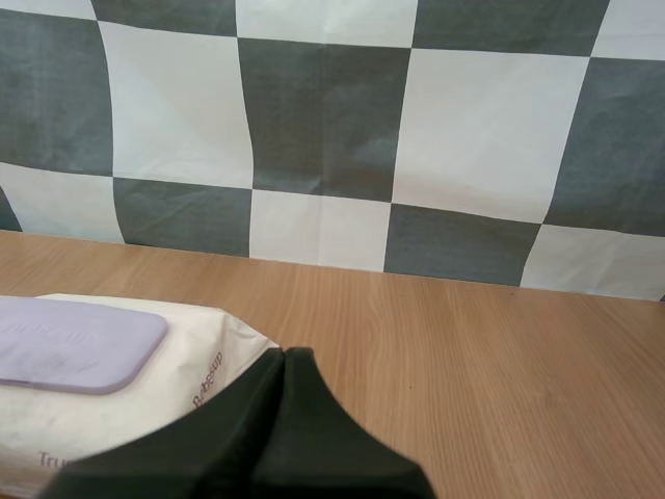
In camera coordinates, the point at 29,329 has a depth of 22 cm.
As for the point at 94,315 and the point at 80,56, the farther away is the point at 80,56.
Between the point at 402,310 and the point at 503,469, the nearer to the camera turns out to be the point at 503,469.
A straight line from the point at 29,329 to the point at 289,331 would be 19 cm long.
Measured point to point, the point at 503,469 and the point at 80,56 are 52 cm apart.
